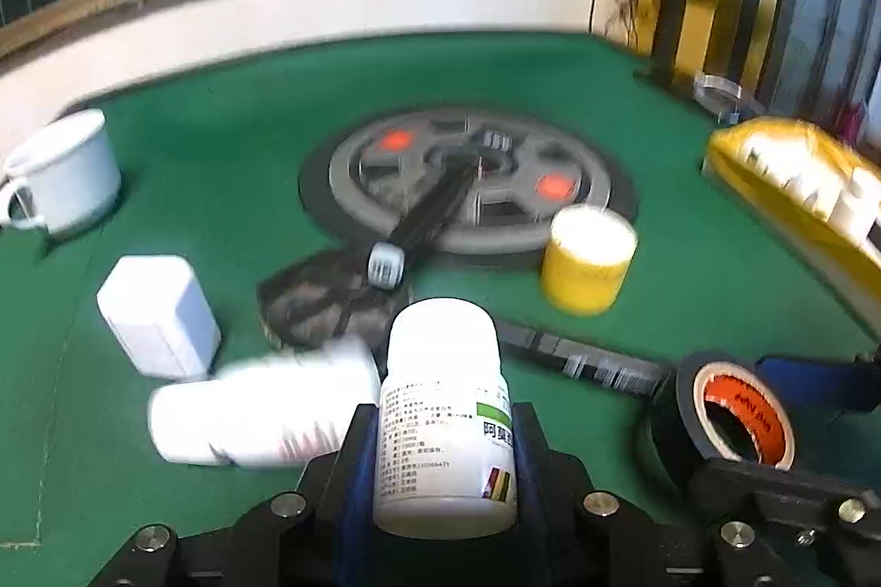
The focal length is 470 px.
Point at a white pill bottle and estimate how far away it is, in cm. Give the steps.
Position in the image: (443, 412)
Edge pixels: (378, 418), (511, 418)
Span in pixels = 511 - 378 = 133 px
True span ≈ 3.1 cm
Distance = focal length · true span / span in pixels = 470 · 3.1 / 133 = 11.0 cm
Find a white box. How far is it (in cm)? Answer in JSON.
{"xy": [160, 314], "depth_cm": 14.3}
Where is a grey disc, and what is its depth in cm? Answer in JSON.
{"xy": [499, 236], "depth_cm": 24.4}
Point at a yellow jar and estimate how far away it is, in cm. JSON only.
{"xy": [586, 269], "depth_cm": 18.9}
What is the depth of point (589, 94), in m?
0.447
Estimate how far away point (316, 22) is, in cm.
107.7
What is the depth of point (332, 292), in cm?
18.0
